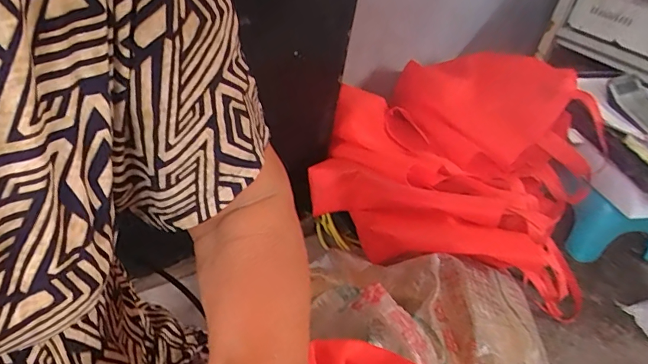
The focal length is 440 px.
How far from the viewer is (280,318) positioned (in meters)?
0.263

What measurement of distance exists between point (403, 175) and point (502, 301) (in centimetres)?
24.5

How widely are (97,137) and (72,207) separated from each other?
0.111 feet

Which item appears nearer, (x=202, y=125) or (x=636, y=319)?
(x=202, y=125)

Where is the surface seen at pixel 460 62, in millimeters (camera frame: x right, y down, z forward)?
(315, -275, 1016)

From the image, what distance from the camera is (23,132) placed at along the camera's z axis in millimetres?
166

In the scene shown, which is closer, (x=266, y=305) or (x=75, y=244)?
(x=75, y=244)

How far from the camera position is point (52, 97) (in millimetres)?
176

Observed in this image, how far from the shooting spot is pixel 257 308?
25.9cm

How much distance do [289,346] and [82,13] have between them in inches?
7.67

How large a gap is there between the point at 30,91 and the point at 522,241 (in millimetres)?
682

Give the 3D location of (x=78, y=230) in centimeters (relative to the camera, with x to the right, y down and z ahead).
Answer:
(-11.4, 2.3, 20.5)

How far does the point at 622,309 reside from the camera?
0.920 meters

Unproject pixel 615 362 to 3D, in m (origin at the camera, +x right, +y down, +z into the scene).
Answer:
(0.538, 0.333, 0.815)

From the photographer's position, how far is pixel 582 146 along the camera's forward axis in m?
0.967

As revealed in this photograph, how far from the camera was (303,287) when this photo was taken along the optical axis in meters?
0.290

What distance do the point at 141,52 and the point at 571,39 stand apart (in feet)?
3.782

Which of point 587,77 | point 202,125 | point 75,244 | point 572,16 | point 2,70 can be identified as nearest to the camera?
point 2,70

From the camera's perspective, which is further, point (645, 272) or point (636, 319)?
point (645, 272)

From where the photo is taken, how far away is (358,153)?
80.0cm

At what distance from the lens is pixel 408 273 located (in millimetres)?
664

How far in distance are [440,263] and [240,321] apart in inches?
18.59

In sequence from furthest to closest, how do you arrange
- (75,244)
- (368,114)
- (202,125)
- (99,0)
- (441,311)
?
(368,114) → (441,311) → (202,125) → (75,244) → (99,0)
